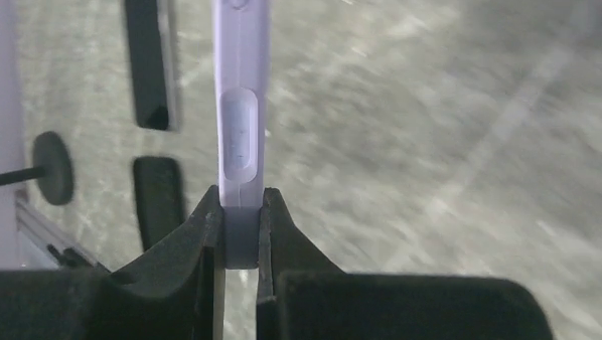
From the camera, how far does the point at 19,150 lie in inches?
27.59

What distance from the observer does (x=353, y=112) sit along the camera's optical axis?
302 mm

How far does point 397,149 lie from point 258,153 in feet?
0.63

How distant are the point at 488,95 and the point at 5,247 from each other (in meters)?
0.83

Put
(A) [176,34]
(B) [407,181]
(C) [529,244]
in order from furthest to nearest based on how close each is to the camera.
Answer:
(A) [176,34] → (B) [407,181] → (C) [529,244]

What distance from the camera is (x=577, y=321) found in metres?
0.25

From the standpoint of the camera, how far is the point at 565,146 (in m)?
0.23

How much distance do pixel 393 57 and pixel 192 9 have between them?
197 mm

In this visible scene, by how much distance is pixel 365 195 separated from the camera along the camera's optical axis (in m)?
0.31

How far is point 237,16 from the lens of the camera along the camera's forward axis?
93 mm

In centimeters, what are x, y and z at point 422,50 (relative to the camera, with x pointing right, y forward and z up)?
(7.2, 26.5, 7.2)

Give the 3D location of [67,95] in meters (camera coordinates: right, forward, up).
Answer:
(-0.310, 0.549, 0.099)

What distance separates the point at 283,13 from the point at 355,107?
0.09 metres

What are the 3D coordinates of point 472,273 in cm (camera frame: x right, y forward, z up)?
(10.3, 27.8, -6.2)

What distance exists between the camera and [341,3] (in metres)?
0.29

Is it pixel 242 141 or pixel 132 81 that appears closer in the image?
pixel 242 141

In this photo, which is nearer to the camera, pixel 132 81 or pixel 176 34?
pixel 176 34

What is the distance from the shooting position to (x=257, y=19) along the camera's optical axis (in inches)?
3.69

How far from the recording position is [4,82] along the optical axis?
2.131 feet

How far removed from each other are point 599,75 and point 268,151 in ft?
0.73

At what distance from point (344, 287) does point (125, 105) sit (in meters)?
0.49

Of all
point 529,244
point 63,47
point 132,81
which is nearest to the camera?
point 529,244

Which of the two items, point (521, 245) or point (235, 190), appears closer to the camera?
point (235, 190)
